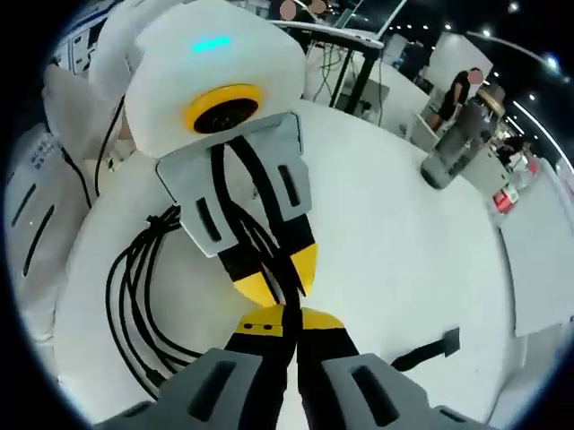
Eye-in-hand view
Operator: Checking: how far is the point at (230, 247) from my camera right now, in cm?
Robot: 10.9 cm
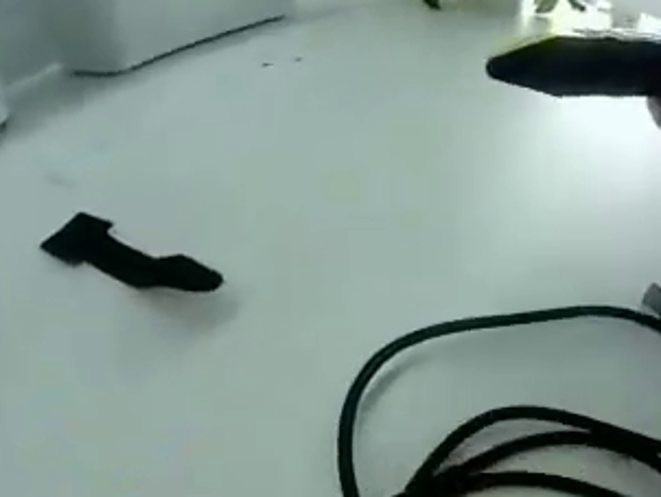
Operator: Checking: how far is the point at (353, 193) from my camera right now, in cm?
Robot: 25.2 cm
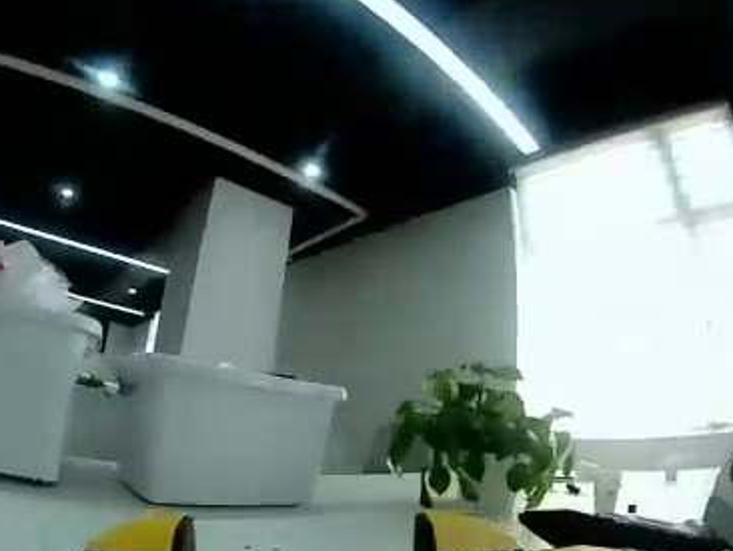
Operator: Checking: how far is the point at (273, 453) from my camera right now, in cm?
Robot: 68.1 cm
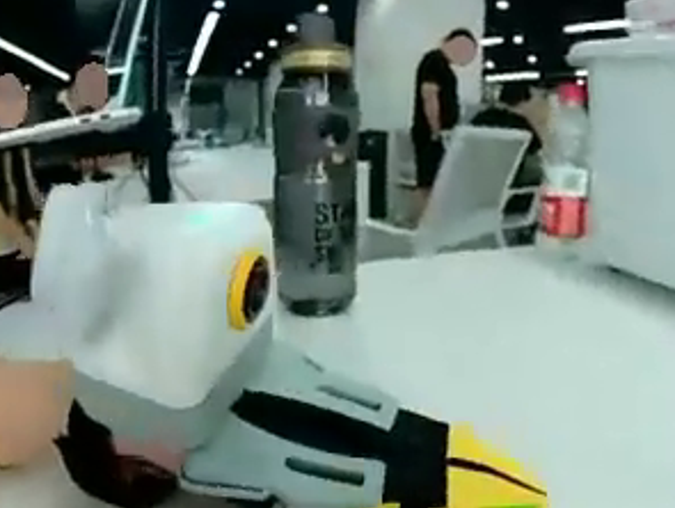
Operator: Checking: how far is the point at (424, 385) from my camera right now, in cm?
Robot: 29.3 cm
